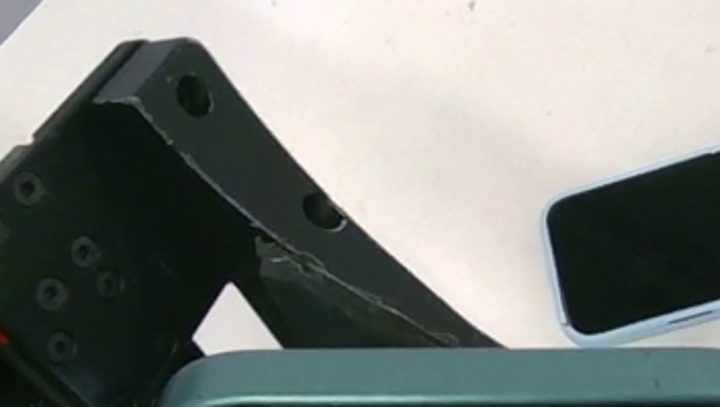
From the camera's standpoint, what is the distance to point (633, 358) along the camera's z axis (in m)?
0.093

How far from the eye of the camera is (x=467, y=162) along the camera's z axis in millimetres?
447

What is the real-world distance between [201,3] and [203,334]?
230 millimetres

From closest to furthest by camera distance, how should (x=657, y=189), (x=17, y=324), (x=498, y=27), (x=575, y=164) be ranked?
(x=17, y=324)
(x=657, y=189)
(x=575, y=164)
(x=498, y=27)

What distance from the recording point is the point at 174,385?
0.102m

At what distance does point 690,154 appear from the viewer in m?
0.393

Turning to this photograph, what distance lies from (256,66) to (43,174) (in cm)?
38.2

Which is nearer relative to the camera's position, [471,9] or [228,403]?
[228,403]

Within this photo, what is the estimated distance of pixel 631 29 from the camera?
445 mm

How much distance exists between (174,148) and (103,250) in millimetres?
24

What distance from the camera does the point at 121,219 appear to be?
17.8 centimetres

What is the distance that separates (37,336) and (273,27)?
40.9cm

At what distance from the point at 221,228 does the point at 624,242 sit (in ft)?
0.822

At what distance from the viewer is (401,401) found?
93 mm

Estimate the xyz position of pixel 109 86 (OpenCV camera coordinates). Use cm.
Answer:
(-4.5, -2.1, 17.5)

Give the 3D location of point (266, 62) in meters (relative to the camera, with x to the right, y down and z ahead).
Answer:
(-0.052, -0.081, 0.541)

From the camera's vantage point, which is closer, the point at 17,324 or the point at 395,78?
the point at 17,324

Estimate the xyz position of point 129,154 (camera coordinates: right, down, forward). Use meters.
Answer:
(-0.043, -0.009, 0.180)

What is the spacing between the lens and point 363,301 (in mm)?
175

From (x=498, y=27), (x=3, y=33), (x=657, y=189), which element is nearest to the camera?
(x=657, y=189)

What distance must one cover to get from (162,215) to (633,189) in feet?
0.877

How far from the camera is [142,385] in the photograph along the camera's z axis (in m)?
0.178

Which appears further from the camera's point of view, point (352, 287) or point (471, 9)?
point (471, 9)
